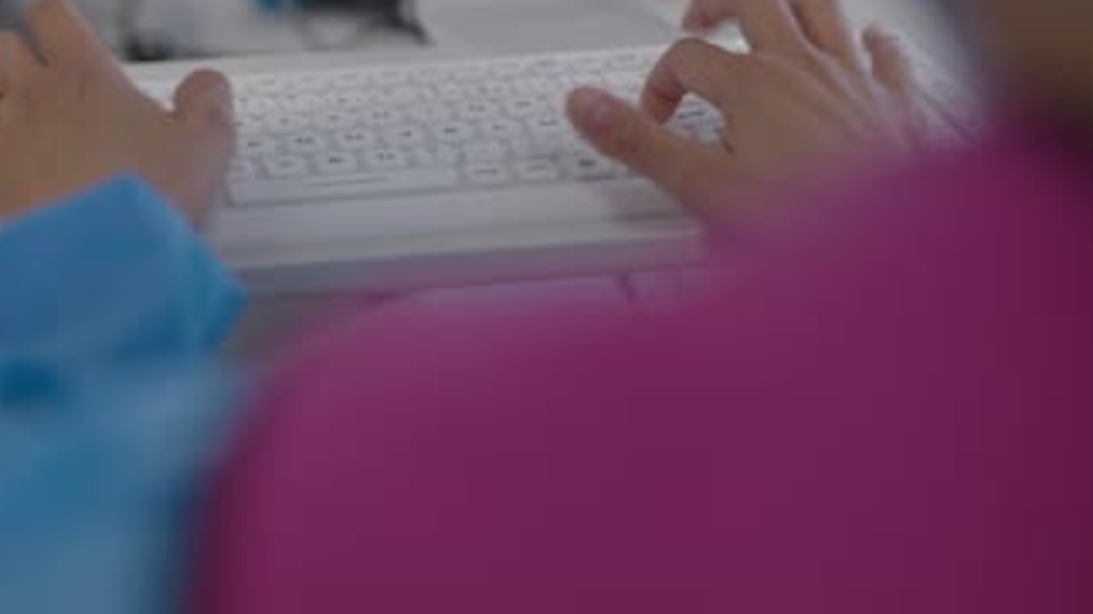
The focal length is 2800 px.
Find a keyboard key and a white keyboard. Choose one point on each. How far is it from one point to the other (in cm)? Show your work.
Keyboard key: pixel (341, 188), depth ≈ 119.3 cm
White keyboard: pixel (446, 123), depth ≈ 124.3 cm
Difference across the image ≈ 5.5 cm
Depth difference = 124.3 - 119.3 = 5.0 cm
Straight-line distance = √(difference across the image² + depth difference²) = √(5.5² + 5.0²) = 7.4 cm
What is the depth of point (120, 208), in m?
1.020
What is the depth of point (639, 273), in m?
1.174
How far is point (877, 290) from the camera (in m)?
0.830
